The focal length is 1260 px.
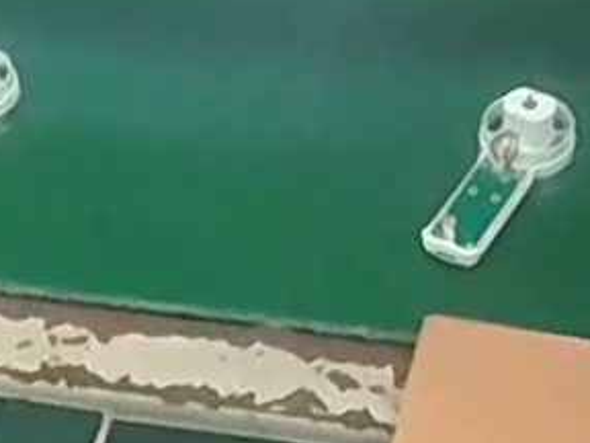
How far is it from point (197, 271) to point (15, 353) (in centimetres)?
30.4

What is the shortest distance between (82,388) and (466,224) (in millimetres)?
170

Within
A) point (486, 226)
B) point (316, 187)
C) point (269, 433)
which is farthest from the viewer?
point (316, 187)

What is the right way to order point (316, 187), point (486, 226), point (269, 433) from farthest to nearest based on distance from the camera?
1. point (316, 187)
2. point (486, 226)
3. point (269, 433)

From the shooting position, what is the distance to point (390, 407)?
46.8 centimetres

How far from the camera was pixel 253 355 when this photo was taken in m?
0.491

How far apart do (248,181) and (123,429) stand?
0.994ft

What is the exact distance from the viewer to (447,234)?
512mm

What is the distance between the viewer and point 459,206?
527 millimetres

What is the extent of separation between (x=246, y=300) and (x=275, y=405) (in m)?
0.316

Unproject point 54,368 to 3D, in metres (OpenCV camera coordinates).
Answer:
(-0.094, 0.057, 0.490)

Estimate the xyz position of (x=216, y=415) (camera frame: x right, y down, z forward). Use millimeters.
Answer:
(-30, 73, 473)

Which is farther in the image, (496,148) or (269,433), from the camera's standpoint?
(496,148)

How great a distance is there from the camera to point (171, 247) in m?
0.803

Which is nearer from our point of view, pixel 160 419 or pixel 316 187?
pixel 160 419

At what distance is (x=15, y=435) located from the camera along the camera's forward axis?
0.473 m

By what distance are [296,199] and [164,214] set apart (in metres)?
0.103

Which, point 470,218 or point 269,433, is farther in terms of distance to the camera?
point 470,218

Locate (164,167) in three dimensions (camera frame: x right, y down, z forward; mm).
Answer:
(-82, -34, 790)

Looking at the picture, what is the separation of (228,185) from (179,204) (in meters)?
0.042

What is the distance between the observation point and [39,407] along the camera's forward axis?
481 mm

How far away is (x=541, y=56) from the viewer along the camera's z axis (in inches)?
31.81

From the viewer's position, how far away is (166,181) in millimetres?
791
